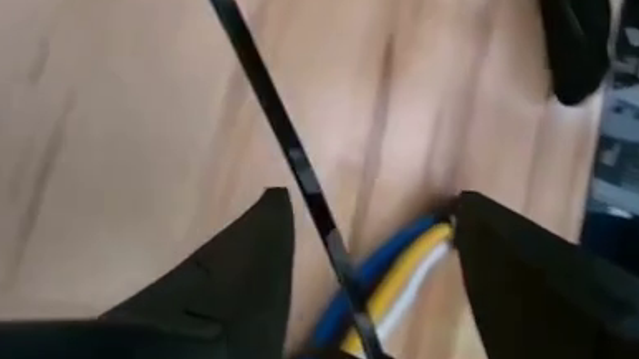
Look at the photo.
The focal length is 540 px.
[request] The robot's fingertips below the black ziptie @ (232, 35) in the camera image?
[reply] Yes.
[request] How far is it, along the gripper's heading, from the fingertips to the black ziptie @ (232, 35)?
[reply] 2.8 centimetres more.
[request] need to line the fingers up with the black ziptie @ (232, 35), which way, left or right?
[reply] Going by the photo, left.
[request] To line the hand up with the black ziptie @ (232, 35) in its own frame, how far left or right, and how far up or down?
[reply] The gripper should go 3.4 centimetres left and 3.1 centimetres up.
